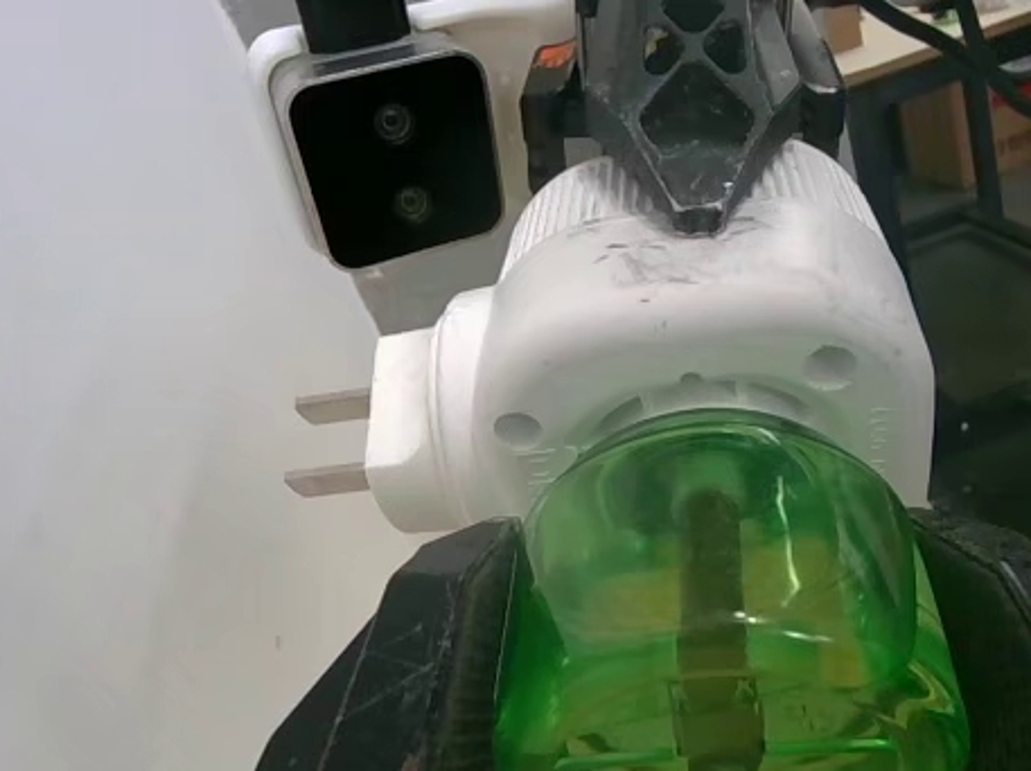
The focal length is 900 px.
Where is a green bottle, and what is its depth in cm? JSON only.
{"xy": [734, 706], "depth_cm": 7.5}
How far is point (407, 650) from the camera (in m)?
0.070
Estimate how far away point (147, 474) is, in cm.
31.7
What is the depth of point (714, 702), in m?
0.075
